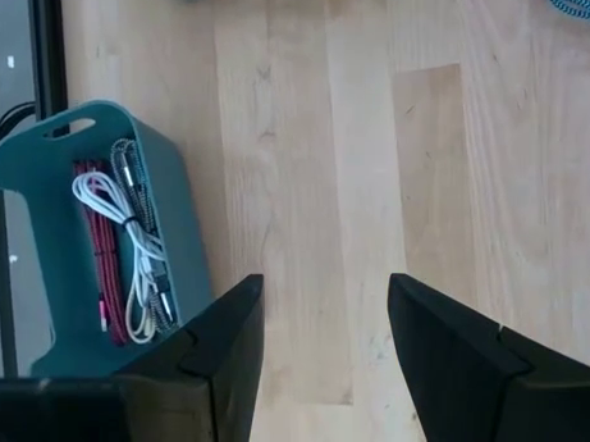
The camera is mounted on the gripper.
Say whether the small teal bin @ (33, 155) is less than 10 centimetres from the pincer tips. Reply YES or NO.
NO
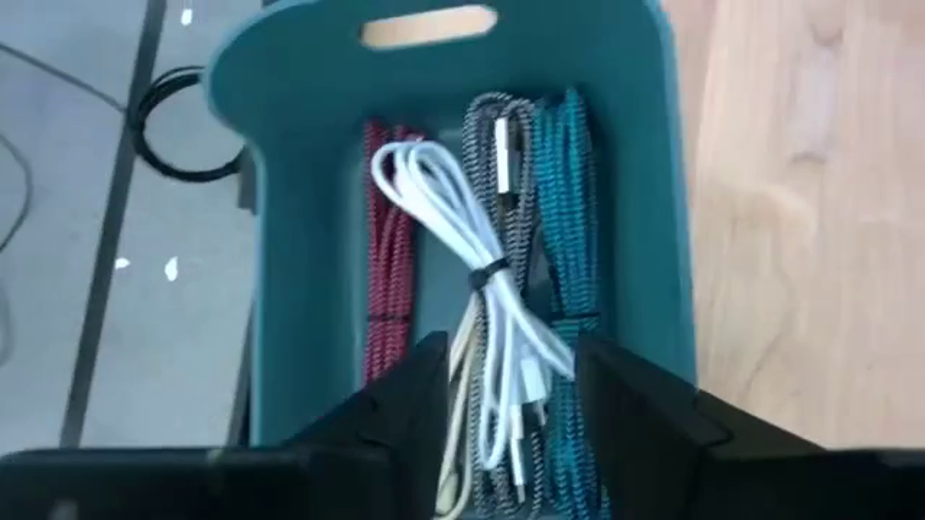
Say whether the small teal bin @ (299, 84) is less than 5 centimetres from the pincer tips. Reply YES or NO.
NO
